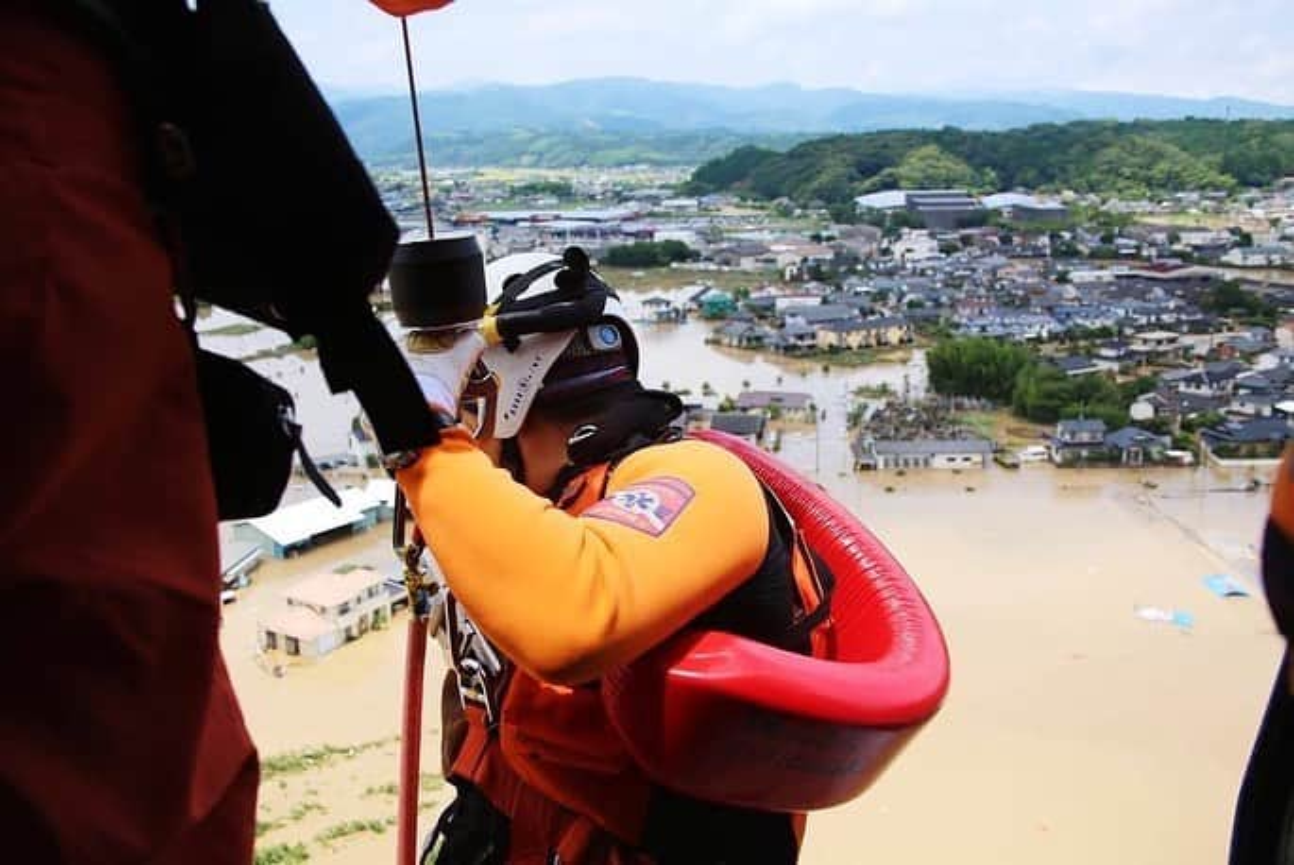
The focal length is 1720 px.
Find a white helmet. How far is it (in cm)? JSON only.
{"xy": [552, 335], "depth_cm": 235.5}
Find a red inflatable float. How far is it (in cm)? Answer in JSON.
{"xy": [792, 695], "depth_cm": 219.7}
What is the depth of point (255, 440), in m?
2.058
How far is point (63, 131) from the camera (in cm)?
196.0
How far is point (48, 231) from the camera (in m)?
1.945
